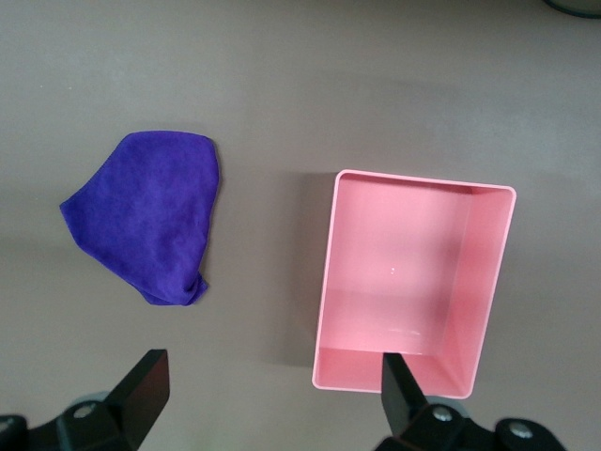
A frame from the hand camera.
[INFO] camera proximity the surface at (149, 426) vs the pink bin at (412, 282): the surface at (149, 426)
[INFO] purple cloth position in the image: (151, 226)
